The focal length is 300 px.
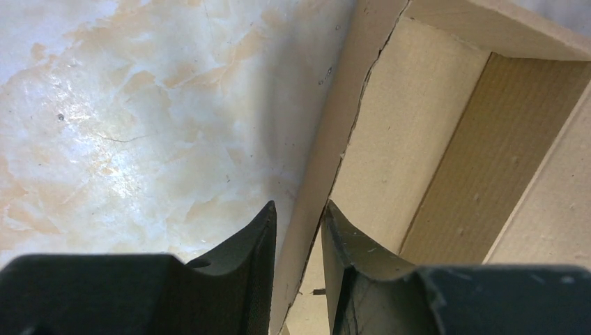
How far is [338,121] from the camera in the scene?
14.2cm

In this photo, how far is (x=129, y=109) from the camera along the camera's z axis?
0.440 feet

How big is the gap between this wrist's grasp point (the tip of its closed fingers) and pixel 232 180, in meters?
0.04

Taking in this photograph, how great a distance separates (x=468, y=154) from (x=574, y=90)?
56 millimetres

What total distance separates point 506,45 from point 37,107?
0.704 feet

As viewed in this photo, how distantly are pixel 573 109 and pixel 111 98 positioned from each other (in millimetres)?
209

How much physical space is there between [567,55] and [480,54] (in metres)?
0.04

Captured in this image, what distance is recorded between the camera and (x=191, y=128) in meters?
0.14

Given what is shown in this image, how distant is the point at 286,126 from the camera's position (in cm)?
15.6

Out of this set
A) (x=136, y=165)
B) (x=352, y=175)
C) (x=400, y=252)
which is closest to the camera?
(x=136, y=165)

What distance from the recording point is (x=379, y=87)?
6.32 inches

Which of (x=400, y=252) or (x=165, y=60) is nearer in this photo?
(x=165, y=60)

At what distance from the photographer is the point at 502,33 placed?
5.21 inches

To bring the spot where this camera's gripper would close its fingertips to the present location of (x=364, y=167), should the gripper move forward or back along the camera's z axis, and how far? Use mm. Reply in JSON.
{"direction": "forward", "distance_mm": 29}

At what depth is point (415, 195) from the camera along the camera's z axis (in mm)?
197

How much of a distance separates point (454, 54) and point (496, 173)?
0.07m

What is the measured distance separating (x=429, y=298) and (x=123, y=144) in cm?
14.6

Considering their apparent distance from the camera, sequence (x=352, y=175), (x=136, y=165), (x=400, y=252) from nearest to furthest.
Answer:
(x=136, y=165) → (x=352, y=175) → (x=400, y=252)

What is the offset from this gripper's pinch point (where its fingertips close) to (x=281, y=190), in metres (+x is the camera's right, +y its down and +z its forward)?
(-0.011, -0.006, 0.022)

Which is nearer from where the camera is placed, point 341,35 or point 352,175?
point 341,35

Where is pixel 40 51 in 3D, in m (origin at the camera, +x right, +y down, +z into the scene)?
(-0.102, -0.046, 0.117)

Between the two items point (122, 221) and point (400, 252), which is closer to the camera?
point (122, 221)

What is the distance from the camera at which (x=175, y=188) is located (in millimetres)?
155

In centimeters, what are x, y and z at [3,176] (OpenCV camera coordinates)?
(-13.2, 0.4, 13.3)

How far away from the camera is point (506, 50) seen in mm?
152

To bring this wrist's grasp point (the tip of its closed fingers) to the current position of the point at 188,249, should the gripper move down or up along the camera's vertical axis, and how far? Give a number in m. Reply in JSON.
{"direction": "down", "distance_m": 0.028}

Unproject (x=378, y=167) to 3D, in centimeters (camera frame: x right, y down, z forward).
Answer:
(4.7, 0.0, 18.0)
